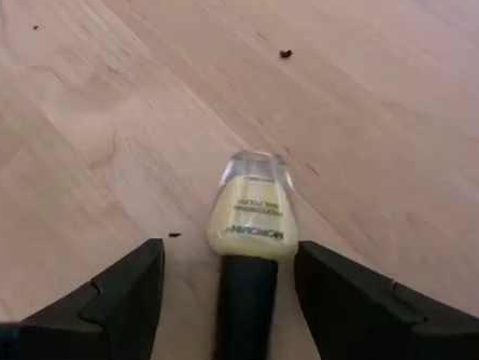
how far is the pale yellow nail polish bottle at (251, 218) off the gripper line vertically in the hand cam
up: 1.6 cm
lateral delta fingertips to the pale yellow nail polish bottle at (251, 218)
right: 0.5 cm
